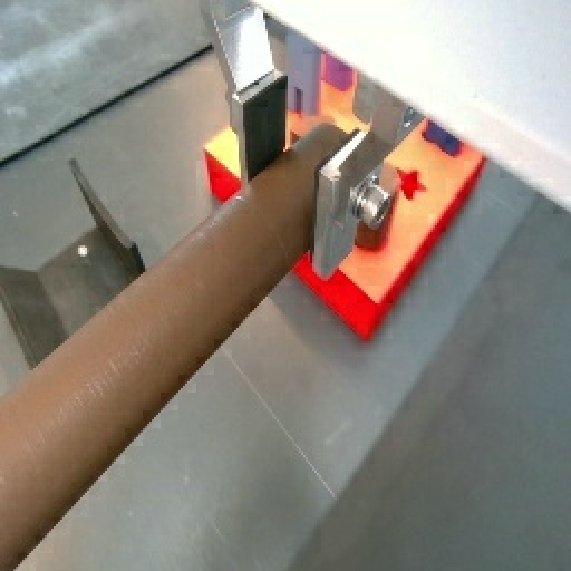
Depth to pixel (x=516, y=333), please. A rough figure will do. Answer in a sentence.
The range from the camera to pixel (x=516, y=333) is 0.27 m.

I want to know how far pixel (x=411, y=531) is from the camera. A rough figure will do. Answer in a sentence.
Pixel (x=411, y=531) has a depth from the camera of 0.20 m.

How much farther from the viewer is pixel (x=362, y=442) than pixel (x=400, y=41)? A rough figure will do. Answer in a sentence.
Compared with pixel (x=400, y=41), pixel (x=362, y=442) is farther from the lens by 0.22 m.

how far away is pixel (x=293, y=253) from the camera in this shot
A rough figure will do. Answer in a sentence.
Relative to the camera, pixel (x=293, y=253) sits at a depth of 0.13 m.

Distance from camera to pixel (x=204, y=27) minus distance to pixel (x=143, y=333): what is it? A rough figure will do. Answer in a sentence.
Relative to the camera, pixel (x=204, y=27) is deeper than pixel (x=143, y=333) by 0.47 m.

